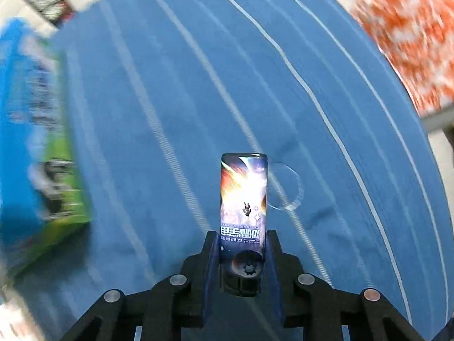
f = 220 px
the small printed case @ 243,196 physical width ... 23 mm
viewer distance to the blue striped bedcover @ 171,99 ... 203 mm
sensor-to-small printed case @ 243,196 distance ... 113 mm
